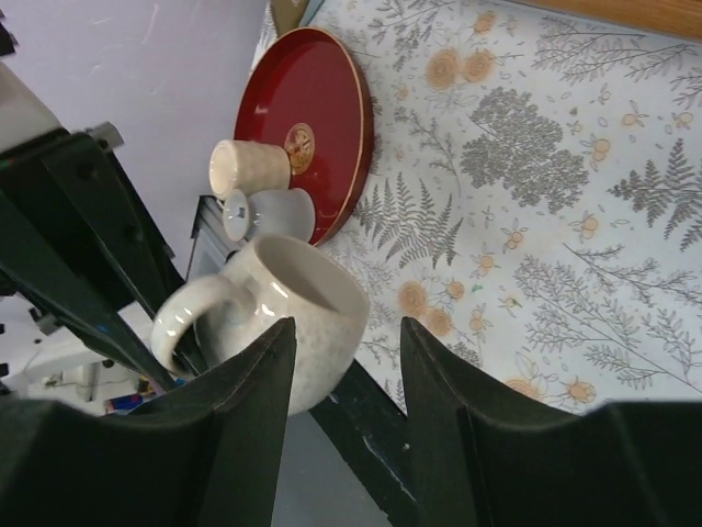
Prompt: I'd like to know which is nearer the camera: pixel (500,410) or pixel (616,68).
[1] pixel (616,68)
[2] pixel (500,410)
Response: 2

Prompt: What's the depth of pixel (199,282) in this frame?
[1] 35.9cm
[2] 19.2cm
[3] 5.5cm
[4] 10.3cm
Response: 2

Prompt: What's the range from the camera to pixel (326,403)?
[1] 30.4cm
[2] 15.9cm
[3] 57.9cm
[4] 110.4cm
Response: 3

Prompt: Could you check if pixel (75,278) is closer to the camera than 46cm?
[1] Yes
[2] No
Response: 1

Prompt: Compared to pixel (436,479), how much farther from the lens is pixel (621,321)?
[1] 11.5cm
[2] 23.6cm
Response: 2

Prompt: What's the distance between pixel (621,321) and pixel (199,282)?
[1] 7.6cm
[2] 30.3cm
[3] 3.8cm
[4] 15.2cm
Response: 2

